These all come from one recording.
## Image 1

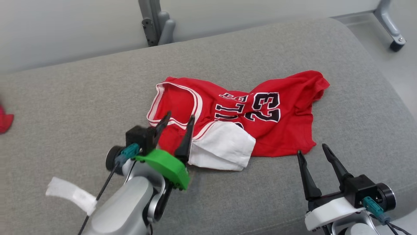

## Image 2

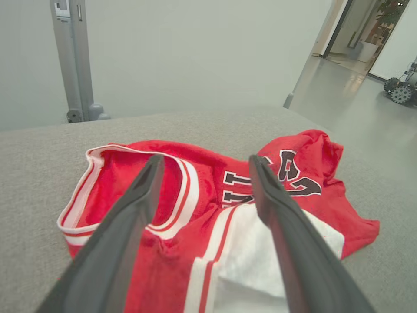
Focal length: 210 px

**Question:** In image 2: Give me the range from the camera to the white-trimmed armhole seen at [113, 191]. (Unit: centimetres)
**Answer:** roughly 21.9 centimeters

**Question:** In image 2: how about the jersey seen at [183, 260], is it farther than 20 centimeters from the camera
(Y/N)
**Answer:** N

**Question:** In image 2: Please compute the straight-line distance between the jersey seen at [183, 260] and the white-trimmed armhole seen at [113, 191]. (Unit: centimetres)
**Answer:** roughly 12.2 centimeters

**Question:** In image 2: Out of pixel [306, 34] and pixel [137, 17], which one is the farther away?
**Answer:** pixel [306, 34]

